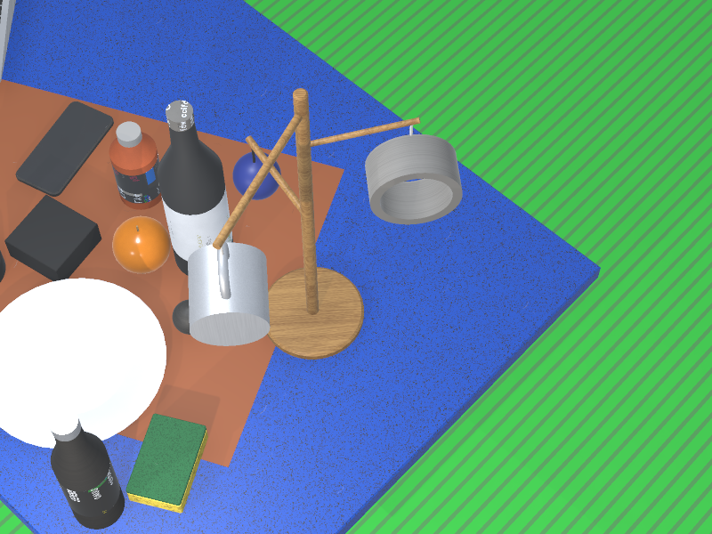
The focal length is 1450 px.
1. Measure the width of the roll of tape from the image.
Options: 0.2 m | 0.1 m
0.1 m
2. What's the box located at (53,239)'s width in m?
0.1 m
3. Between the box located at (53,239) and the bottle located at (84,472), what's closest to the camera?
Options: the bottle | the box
the bottle
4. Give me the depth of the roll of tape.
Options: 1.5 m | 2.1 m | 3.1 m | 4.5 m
1.5 m
